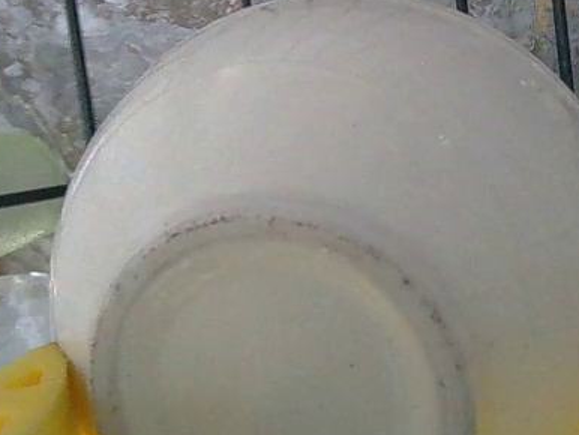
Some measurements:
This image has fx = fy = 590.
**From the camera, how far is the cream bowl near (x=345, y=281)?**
~7.0 centimeters.

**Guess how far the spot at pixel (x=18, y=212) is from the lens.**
~29.9 centimeters.

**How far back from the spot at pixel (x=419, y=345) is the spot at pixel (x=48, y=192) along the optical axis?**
~11.5 centimeters.

